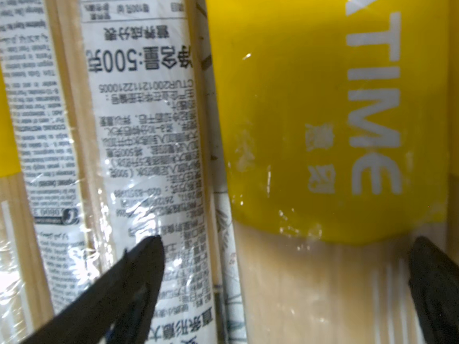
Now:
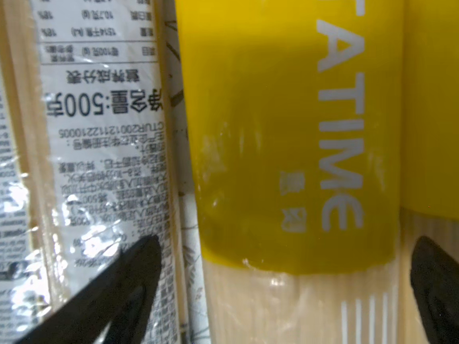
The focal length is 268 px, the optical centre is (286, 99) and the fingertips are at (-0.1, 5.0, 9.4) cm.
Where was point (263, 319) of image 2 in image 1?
[291, 286]
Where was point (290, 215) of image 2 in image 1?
[318, 174]
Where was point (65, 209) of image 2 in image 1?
[106, 161]
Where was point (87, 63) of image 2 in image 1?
[122, 21]
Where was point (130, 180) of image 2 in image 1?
[162, 135]
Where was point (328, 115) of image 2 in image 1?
[358, 61]
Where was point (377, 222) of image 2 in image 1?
[417, 187]
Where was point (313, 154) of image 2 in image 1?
[342, 106]
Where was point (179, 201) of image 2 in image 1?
[211, 164]
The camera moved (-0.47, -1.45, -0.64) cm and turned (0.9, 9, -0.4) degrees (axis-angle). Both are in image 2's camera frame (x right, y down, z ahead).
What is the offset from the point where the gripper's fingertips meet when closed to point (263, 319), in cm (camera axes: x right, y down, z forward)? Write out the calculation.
In image 1: (291, 286)
Lens distortion: small, but non-square pixels can throw off triangulation
Depth: about 10.5 cm
Right of the camera: about -0.9 cm
Down from the camera: about 8.1 cm
Offset = (right, down, depth) - fingertips = (-0.9, 8.1, 10.5) - (-0.1, 5.0, 9.4) = (-0.8, 3.1, 1.1) cm
Between the fingers? no
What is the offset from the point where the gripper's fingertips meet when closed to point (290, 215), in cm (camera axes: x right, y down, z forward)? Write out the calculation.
In image 1: (318, 174)
Lens distortion: small, but non-square pixels can throw off triangulation
Depth: about 9.6 cm
Right of the camera: about 0.2 cm
Down from the camera: about 3.9 cm
Offset = (right, down, depth) - fingertips = (0.2, 3.9, 9.6) - (-0.1, 5.0, 9.4) = (0.3, -1.1, 0.2) cm
Between the fingers? maybe
